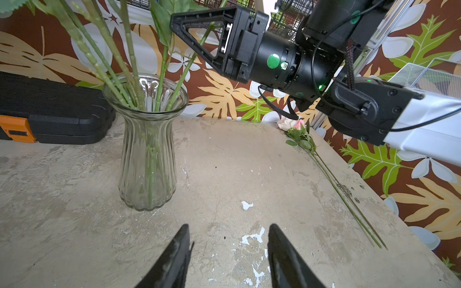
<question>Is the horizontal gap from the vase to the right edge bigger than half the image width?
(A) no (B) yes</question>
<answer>B</answer>
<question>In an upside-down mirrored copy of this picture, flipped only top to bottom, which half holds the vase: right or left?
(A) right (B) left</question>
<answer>B</answer>
